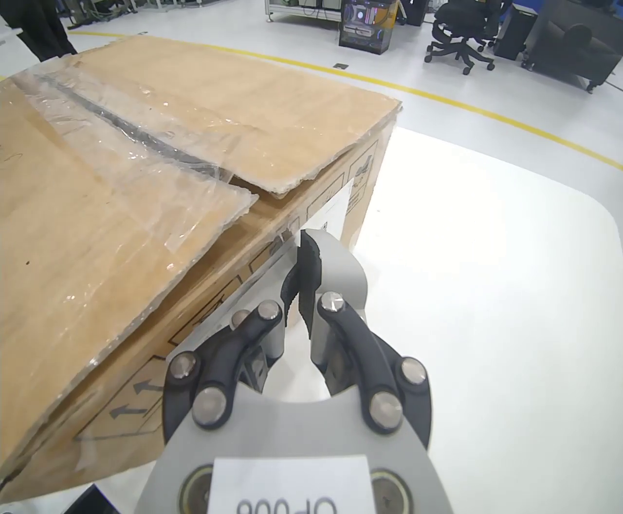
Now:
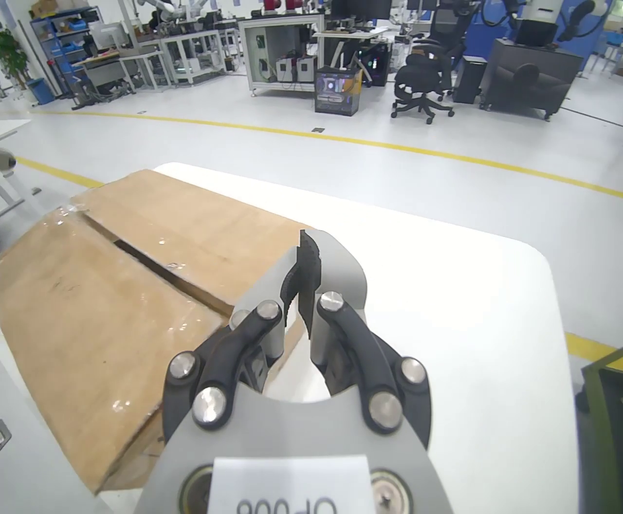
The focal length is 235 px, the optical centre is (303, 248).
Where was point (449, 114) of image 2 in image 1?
[489, 67]
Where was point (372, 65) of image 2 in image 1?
[408, 0]
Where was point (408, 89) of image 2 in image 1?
[447, 32]
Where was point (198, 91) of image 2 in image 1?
[206, 12]
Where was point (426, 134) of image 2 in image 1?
[461, 85]
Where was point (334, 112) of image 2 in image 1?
[361, 47]
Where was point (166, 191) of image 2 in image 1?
[165, 54]
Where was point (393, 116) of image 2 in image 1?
[427, 60]
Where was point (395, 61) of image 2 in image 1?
[435, 1]
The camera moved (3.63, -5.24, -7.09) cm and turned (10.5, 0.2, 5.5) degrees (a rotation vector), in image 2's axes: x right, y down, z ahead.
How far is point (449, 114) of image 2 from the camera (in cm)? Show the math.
Match in image 1: (489, 67)
Lens distortion: too large to triangulate
Depth: about 235.3 cm
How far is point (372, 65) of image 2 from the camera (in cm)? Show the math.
Match in image 1: (408, 0)
Lens distortion: too large to triangulate
Depth: about 319.1 cm
